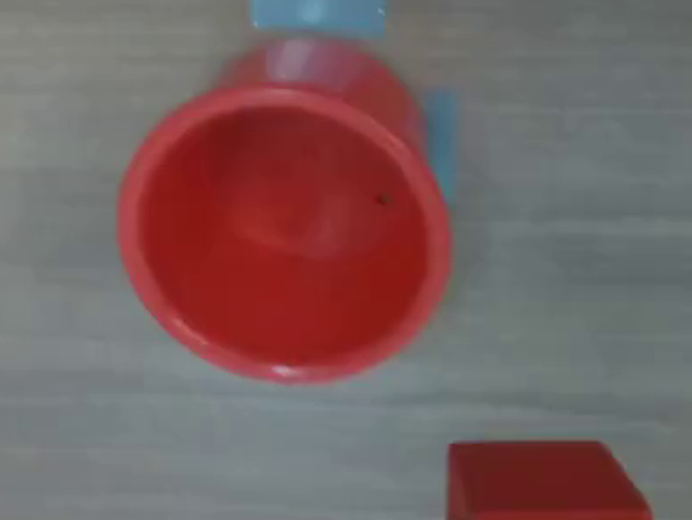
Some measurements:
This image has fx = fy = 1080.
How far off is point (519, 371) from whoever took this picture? Its depth is about 406 mm.
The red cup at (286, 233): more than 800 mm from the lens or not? no
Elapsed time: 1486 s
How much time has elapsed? 1486 seconds have elapsed.
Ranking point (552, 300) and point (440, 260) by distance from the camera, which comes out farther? That's point (552, 300).
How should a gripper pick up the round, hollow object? Grip it gently by the rim, with one finger inside and one outside the wall.
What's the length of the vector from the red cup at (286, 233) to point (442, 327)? ~71 mm
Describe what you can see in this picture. A red cup with its open end facing the camera sits on a grey wood-grain surface, with pieces of blue tape beside it and a red block near the bottom edge.
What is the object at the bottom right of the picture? It is a red block, partly cut off by the bottom edge.
